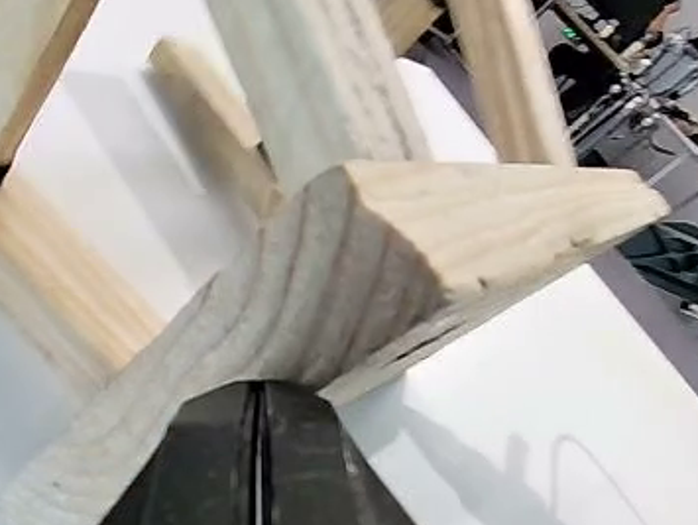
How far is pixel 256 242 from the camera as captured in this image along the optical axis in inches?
3.64

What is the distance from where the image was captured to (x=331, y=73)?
0.112 metres

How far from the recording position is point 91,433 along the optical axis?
0.375 ft

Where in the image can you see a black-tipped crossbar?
[34, 8]

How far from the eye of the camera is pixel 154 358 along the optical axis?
0.349ft

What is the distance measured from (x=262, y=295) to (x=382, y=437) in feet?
0.709

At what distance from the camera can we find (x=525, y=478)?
1.156 feet

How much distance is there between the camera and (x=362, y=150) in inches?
4.06

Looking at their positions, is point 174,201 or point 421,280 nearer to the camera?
point 421,280

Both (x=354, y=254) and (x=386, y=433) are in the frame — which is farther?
(x=386, y=433)

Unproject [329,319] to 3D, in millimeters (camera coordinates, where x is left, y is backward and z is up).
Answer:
(3, -89, -9)

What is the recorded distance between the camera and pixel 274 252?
91 millimetres

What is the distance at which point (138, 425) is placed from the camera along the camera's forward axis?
0.109m

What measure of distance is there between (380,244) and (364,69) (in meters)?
0.052

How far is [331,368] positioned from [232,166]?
0.267 m

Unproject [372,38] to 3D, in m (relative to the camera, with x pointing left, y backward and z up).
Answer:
(-0.004, -0.135, 0.046)

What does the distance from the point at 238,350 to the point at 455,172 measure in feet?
0.160
